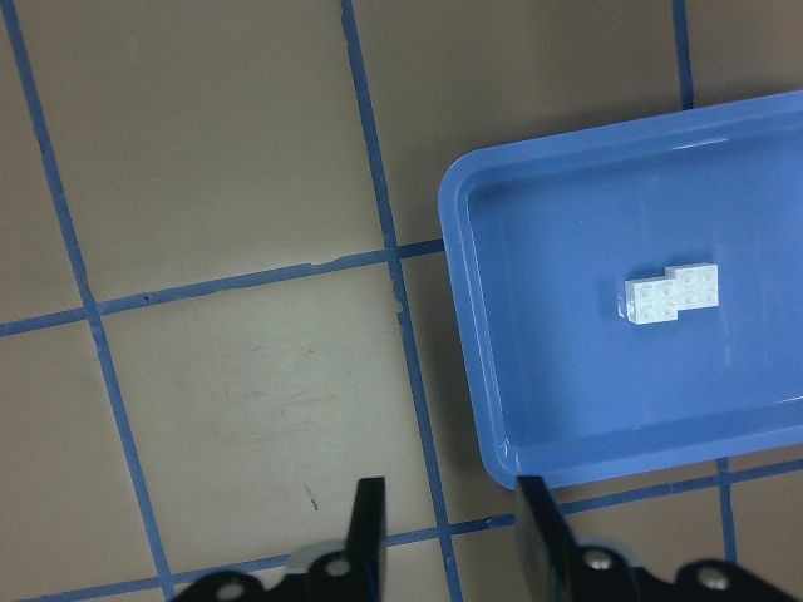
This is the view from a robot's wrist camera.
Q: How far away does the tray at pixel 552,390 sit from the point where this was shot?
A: Approx. 474mm.
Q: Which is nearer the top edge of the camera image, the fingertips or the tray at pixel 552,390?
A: The tray at pixel 552,390.
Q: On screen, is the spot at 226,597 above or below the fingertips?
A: Below.
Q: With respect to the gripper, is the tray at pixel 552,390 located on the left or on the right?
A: Right.
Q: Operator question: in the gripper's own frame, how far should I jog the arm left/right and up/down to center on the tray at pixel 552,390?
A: 108mm right, 47mm down.
